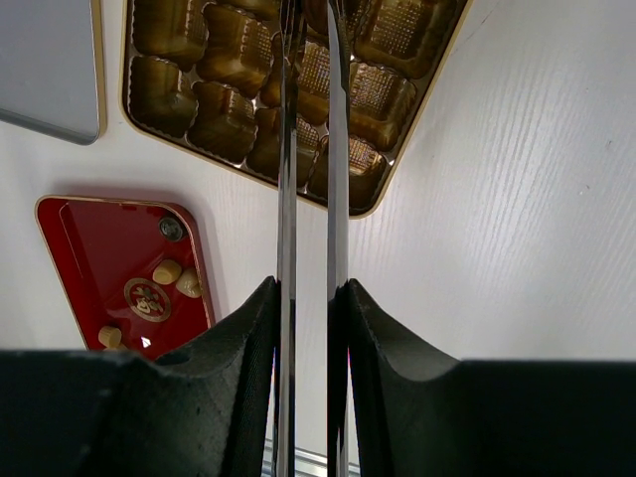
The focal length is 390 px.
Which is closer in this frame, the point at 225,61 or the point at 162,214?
the point at 225,61

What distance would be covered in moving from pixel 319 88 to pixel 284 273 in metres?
0.156

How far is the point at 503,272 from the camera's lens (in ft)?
0.974

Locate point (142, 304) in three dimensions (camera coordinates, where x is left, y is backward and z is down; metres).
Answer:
(0.186, -0.407, 0.070)

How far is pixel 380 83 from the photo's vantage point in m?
0.249

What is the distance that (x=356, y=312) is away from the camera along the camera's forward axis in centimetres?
10.9

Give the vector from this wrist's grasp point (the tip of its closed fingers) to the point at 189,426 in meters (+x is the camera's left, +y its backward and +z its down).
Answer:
(0.014, 0.098, 0.007)

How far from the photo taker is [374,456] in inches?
2.90

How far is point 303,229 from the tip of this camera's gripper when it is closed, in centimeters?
17.5

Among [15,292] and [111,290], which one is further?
[15,292]

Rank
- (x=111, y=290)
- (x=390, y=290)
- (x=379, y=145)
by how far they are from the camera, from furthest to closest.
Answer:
(x=111, y=290) > (x=390, y=290) > (x=379, y=145)

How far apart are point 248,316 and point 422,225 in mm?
218

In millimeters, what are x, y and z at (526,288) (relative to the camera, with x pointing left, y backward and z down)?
(-160, -298, 39)

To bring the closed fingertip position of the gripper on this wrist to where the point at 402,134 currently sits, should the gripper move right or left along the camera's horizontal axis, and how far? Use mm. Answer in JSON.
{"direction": "right", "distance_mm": 49}

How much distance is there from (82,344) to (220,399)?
0.510 metres

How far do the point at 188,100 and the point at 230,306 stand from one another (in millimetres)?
199

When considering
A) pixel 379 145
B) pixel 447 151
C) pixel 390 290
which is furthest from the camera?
pixel 390 290

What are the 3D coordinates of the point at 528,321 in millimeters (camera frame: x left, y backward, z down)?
(-168, -310, 67)

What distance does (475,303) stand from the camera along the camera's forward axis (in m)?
0.314

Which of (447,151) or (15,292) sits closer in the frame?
(447,151)

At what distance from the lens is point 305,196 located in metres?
0.248

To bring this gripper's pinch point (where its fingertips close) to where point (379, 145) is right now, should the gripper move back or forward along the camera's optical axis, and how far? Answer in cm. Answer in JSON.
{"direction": "forward", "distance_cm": 8.2}

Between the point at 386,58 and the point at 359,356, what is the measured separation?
207mm

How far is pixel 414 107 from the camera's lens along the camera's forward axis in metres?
0.208

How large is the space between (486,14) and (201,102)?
182 millimetres

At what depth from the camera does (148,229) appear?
359 millimetres

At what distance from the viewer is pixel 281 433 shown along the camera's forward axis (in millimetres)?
123
